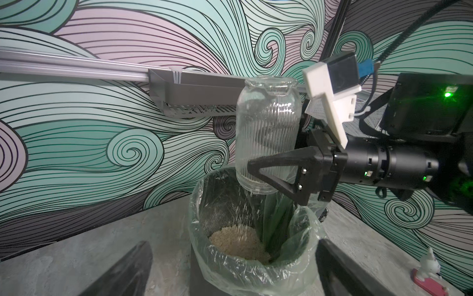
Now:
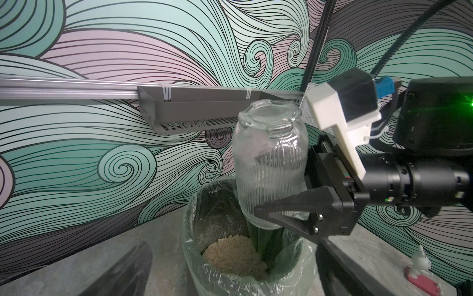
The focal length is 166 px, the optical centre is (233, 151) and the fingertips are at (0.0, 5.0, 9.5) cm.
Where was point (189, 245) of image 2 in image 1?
[195, 225]
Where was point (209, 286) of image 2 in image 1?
[215, 267]
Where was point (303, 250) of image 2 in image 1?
[311, 239]
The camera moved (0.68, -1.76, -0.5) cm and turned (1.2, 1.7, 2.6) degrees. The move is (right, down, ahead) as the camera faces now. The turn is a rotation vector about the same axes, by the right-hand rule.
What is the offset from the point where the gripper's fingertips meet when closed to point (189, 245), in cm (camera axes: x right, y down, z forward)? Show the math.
In image 1: (195, 225)
Lens distortion: small, but non-square pixels can throw off triangulation
Depth: about 23.5 cm
Right of the camera: about -6.3 cm
Down from the camera: about 12.4 cm
From the fingertips = (right, down, depth) - fingertips = (-6.3, 12.4, 23.5) - (0.0, 5.0, 9.5) = (-6.3, 7.4, 14.0) cm
Between the fingers? no
